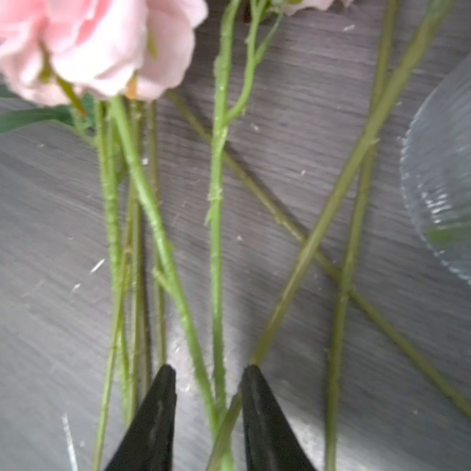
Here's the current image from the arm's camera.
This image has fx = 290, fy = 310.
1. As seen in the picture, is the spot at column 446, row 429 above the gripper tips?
No.
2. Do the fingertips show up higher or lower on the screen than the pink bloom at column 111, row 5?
The fingertips are lower in the picture.
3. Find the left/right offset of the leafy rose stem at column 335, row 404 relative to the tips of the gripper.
Roughly 5.1 centimeters to the right for the leafy rose stem at column 335, row 404.
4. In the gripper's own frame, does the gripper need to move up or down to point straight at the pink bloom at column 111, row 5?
In the end effector's frame, pointing straight at the pink bloom at column 111, row 5 requires the gripper to move up.
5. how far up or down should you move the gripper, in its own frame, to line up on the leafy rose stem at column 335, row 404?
The up/down offset of the leafy rose stem at column 335, row 404 from the tool axis, in gripper coordinates, is 3.0 centimeters down.
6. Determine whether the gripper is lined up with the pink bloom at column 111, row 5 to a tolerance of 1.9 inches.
no
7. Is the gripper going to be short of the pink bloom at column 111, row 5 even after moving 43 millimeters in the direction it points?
no
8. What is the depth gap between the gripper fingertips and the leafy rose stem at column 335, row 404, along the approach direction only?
Something like 1.0 centimeters.
